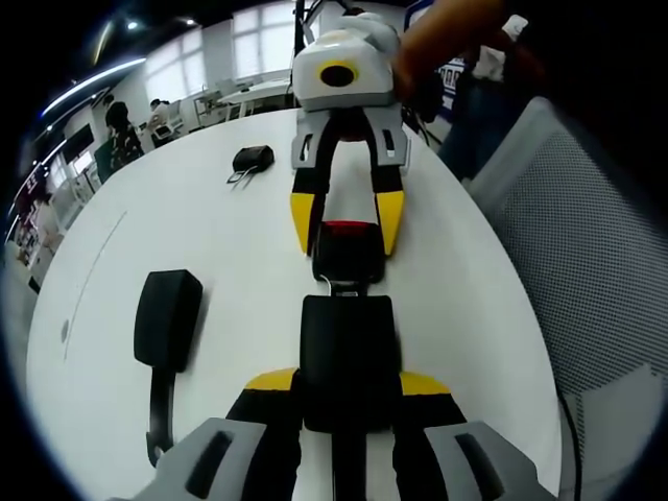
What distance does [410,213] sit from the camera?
8.39 inches

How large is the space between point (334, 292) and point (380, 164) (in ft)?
0.340

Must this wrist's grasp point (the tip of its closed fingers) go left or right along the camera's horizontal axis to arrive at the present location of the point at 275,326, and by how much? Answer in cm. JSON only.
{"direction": "left", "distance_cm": 5.2}

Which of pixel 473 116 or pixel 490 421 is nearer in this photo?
pixel 490 421

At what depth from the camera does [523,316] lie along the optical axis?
14.2 cm

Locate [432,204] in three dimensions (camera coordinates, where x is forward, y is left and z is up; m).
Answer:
(0.225, -0.096, 0.071)

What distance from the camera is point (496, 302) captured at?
5.97 inches

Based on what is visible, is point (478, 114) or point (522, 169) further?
point (478, 114)

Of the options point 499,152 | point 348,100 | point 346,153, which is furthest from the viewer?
point 346,153

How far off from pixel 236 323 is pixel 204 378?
49 millimetres

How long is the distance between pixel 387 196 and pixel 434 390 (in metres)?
0.132

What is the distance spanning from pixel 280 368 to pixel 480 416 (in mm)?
136

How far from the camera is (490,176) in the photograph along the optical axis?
23.1 cm

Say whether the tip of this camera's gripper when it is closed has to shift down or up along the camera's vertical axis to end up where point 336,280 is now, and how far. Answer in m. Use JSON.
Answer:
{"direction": "up", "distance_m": 0.050}

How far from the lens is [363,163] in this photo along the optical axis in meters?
0.278

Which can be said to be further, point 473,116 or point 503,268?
point 473,116

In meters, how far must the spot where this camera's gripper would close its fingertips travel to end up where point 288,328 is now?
0.052

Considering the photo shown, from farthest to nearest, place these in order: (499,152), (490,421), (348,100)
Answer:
(499,152)
(348,100)
(490,421)

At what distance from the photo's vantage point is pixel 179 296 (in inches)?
4.82

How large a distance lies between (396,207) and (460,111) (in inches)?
31.14

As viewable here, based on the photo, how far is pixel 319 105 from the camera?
0.151 meters

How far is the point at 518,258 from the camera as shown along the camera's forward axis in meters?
0.201

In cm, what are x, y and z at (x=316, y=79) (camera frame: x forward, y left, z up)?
(12.2, 2.2, 14.3)

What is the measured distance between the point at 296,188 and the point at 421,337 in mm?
146

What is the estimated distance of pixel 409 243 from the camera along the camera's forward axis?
18.8cm

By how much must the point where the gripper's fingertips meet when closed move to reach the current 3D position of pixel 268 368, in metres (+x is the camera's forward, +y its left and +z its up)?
(0.008, 0.052, -0.005)

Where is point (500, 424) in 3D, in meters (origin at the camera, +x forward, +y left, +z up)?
(0.094, -0.105, -0.106)
